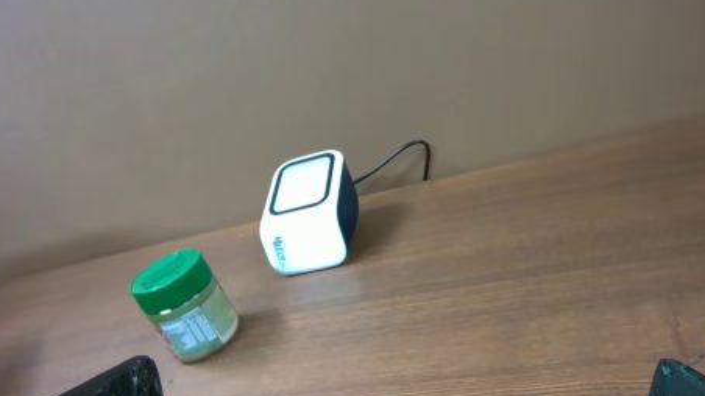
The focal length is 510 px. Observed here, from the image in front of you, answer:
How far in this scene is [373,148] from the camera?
2.126 feet

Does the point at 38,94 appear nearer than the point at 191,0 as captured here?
No

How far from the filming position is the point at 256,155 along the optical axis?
694 mm

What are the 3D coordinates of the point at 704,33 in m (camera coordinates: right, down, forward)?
(0.369, -0.173, 0.492)

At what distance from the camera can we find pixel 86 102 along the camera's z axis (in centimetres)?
71.7

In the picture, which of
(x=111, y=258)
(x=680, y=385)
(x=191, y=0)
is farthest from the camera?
(x=111, y=258)

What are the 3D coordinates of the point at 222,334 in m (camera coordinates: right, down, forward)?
(-0.116, 0.123, 0.469)

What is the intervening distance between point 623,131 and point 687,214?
0.196 metres

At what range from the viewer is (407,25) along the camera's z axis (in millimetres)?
565

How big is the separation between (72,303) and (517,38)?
2.163 ft

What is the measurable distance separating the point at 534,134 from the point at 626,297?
0.289 meters

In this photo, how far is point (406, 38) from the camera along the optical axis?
57.2cm

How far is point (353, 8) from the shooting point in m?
0.572

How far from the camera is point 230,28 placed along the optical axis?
61.9 centimetres

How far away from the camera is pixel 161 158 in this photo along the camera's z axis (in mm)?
732

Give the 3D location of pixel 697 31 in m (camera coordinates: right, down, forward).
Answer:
(0.362, -0.175, 0.493)

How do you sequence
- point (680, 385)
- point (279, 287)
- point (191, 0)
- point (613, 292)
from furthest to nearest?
point (191, 0) → point (279, 287) → point (613, 292) → point (680, 385)

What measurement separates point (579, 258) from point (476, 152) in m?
0.247

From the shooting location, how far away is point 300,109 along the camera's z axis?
0.647 meters

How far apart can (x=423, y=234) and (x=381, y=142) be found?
165 mm

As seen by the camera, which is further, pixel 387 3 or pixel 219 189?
pixel 219 189

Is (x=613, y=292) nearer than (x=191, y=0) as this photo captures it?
Yes

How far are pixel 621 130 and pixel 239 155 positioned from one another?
485 millimetres
